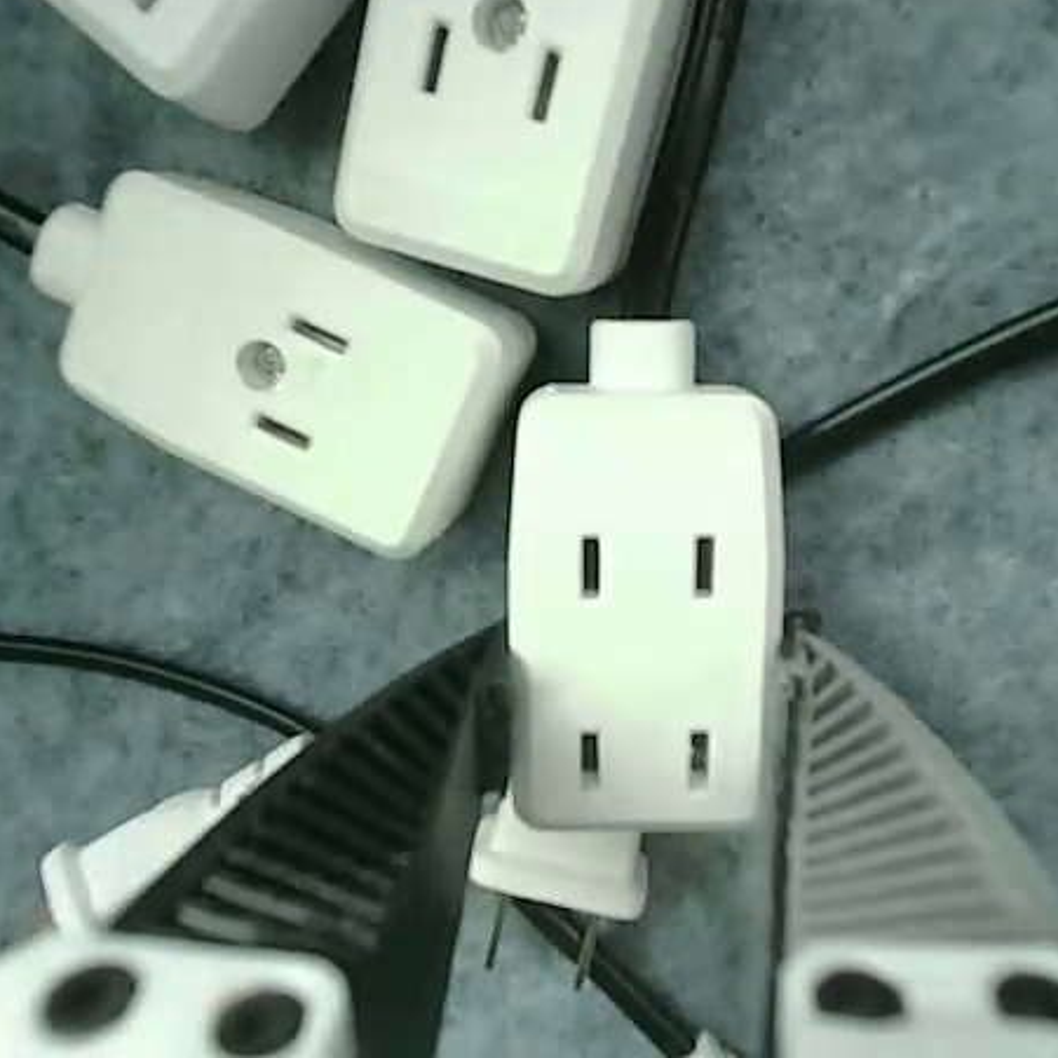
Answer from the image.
Along its longest axis, the white outlet socket measures 5 centimetres.
The white outlet socket is approximately 3 centimetres in width.
Along the camera's viewing axis, the white outlet socket is 11 centimetres out.
The two-prong plug appears at a camera distance of 12 centimetres.
